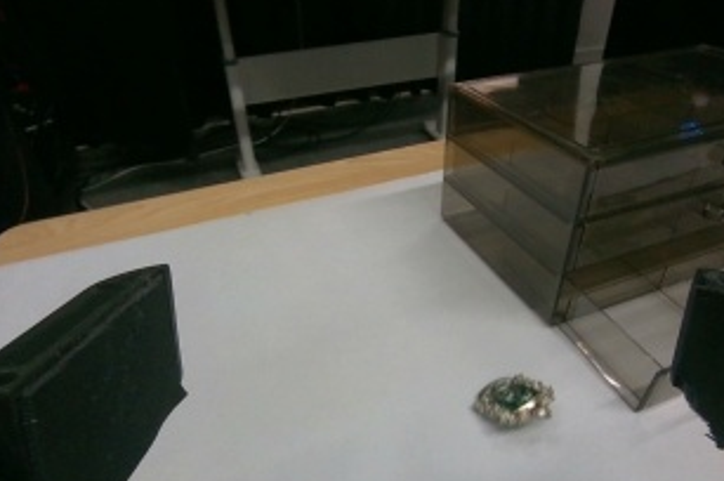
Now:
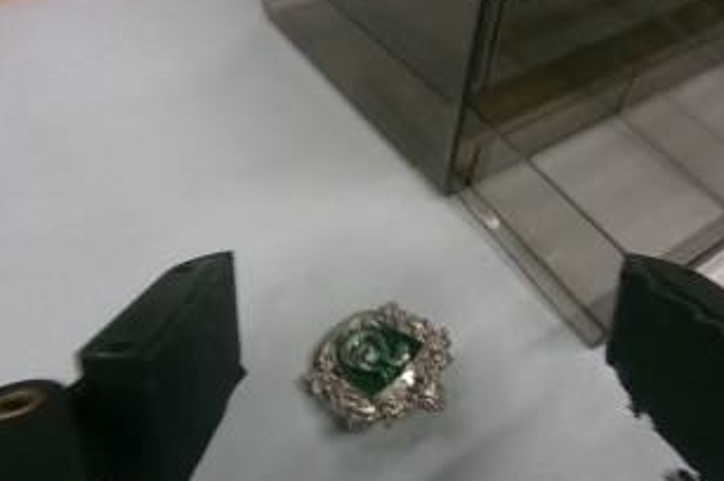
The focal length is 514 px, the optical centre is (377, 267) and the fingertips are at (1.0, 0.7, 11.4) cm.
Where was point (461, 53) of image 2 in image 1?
[561, 247]
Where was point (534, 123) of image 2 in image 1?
[605, 289]
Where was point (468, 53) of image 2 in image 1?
[566, 246]
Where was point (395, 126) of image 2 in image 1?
[521, 286]
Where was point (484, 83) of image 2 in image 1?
[574, 266]
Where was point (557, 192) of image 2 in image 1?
[619, 329]
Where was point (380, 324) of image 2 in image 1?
[515, 382]
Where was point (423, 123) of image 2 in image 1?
[538, 286]
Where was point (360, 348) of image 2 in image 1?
[505, 391]
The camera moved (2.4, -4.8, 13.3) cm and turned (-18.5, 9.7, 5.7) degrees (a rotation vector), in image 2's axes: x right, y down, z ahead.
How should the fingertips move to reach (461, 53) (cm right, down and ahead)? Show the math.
Same point in image 1: (561, 247)
Lens distortion: small
Corrected for the turn = (561, 247) rotated by (18.5, -9.7, -5.7) degrees = (465, 62)
Disparity in y = 62 - 53 = 9 px, too small to triangulate
Depth by eye: about 13.2 cm
Right of the camera = (x - centre x) * depth / focal length = (461 - 377) * 13.2 / 514 = 2.2 cm
Down from the camera = (y - centre y) * depth / focal length = (53 - 267) * 13.2 / 514 = -5.5 cm
Offset = (right, down, depth) - fingertips = (2.2, -5.5, 13.2) - (1.0, 0.7, 11.4) = (1.2, -6.2, 1.8) cm
Between the fingers? no
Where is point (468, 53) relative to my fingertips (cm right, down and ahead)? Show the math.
Same point in image 1: (566, 246)
Lens distortion: small
Corrected for the turn = (566, 246) rotated by (18.5, -9.7, -5.7) degrees = (470, 61)
Disparity in y = 61 - 53 = 8 px, too small to triangulate
Depth by eye: about 13.0 cm
Right of the camera = (x - centre x) * depth / focal length = (468 - 377) * 13.0 / 514 = 2.3 cm
Down from the camera = (y - centre y) * depth / focal length = (53 - 267) * 13.0 / 514 = -5.4 cm
Offset = (right, down, depth) - fingertips = (2.3, -5.4, 13.0) - (1.0, 0.7, 11.4) = (1.3, -6.1, 1.6) cm
Between the fingers? no
